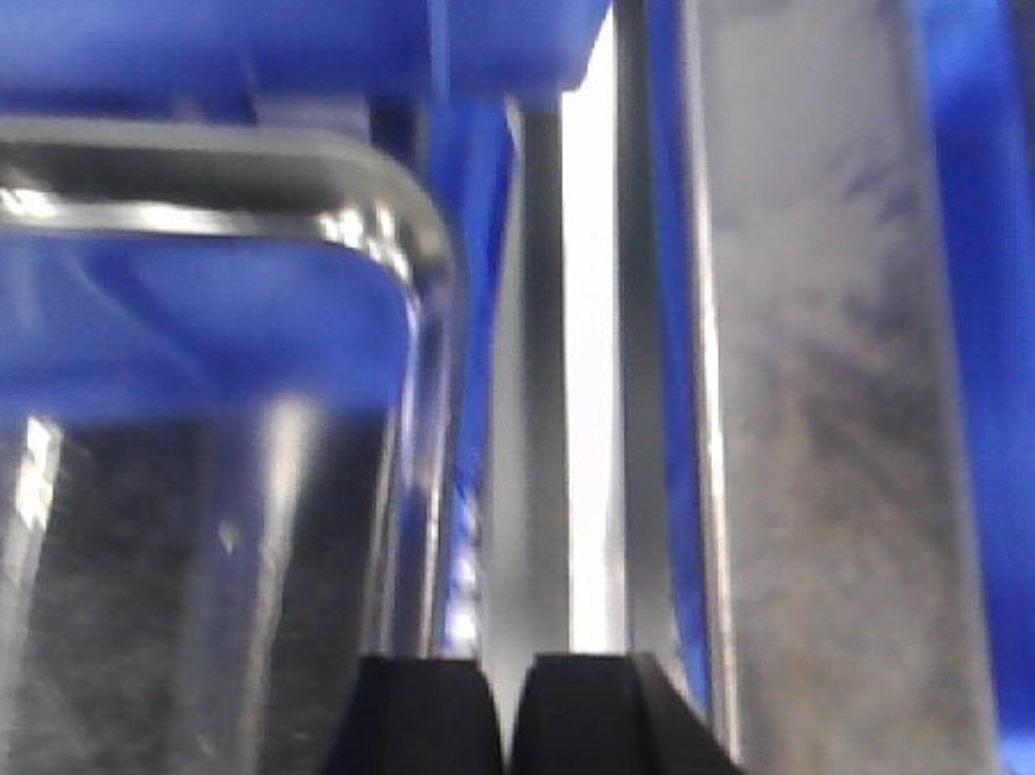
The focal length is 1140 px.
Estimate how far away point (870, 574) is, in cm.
19.0
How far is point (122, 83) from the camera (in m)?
0.230
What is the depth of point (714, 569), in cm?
19.6
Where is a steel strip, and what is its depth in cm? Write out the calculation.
Position in the image: (811, 441)
Endpoints: (723, 453), (961, 432)
Size in pixels = sqrt((961 - 723)^2 + (453 - 432)^2) = 239 px
Physical size: about 3.9 cm
Distance = focal length * physical size / size in pixels = 1140 * 3.9 / 239 = 18.6 cm
